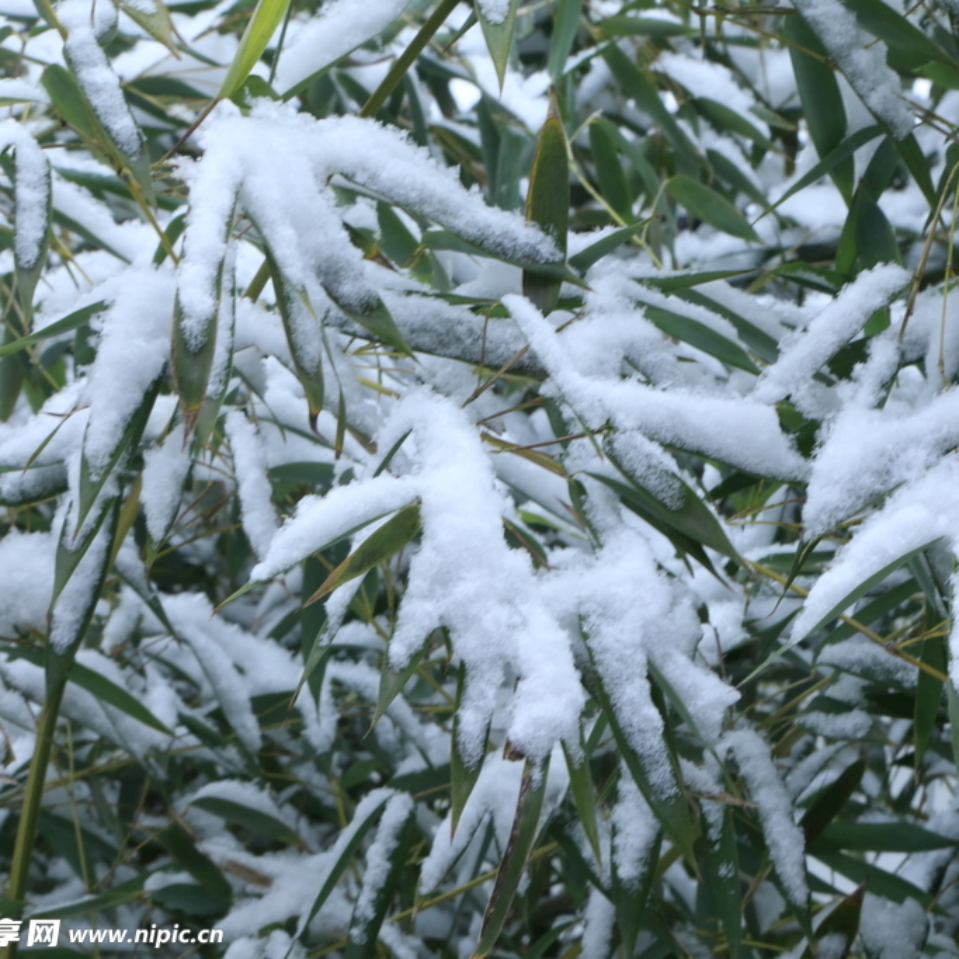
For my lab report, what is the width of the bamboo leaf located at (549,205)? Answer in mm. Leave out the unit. 21
